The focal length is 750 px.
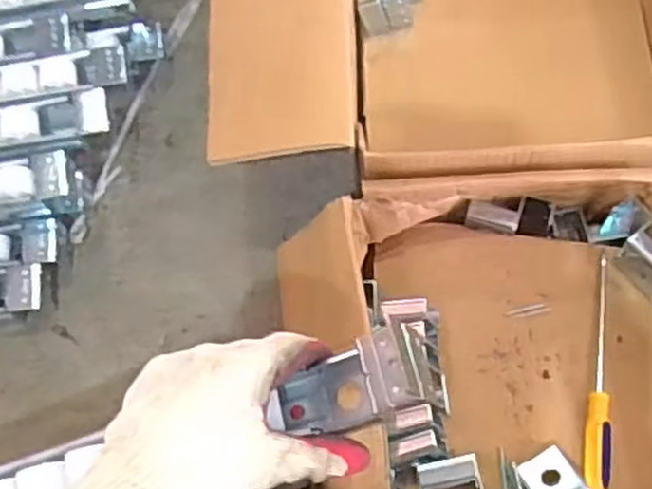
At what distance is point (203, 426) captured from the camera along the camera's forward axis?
39.8cm

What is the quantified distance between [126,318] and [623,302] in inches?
18.85

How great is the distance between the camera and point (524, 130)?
77.4 cm

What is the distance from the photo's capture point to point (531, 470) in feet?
1.993

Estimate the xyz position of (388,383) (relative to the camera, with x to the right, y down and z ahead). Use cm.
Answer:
(3.5, 7.6, 41.0)

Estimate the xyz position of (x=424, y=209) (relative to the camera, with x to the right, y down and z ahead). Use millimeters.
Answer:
(93, -33, 701)

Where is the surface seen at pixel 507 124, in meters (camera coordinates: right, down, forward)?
(0.190, -0.125, 0.780)

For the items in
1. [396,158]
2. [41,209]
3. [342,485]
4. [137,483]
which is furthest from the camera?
[41,209]

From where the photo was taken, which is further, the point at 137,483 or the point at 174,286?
the point at 174,286

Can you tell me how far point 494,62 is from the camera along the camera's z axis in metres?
0.807

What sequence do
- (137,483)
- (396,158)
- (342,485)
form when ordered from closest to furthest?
(137,483)
(342,485)
(396,158)

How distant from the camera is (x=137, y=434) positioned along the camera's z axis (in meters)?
0.405

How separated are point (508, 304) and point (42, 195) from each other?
44.6 centimetres

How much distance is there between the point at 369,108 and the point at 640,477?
43.8 cm

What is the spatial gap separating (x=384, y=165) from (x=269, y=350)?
0.303 m

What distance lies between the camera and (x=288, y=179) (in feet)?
2.680

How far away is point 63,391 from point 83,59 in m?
0.336

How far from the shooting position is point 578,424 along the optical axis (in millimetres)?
632

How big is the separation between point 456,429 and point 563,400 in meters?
0.100

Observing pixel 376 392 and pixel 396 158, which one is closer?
pixel 376 392

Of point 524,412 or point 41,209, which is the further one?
point 41,209

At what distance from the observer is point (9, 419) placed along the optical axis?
0.732 meters

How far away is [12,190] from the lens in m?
0.729
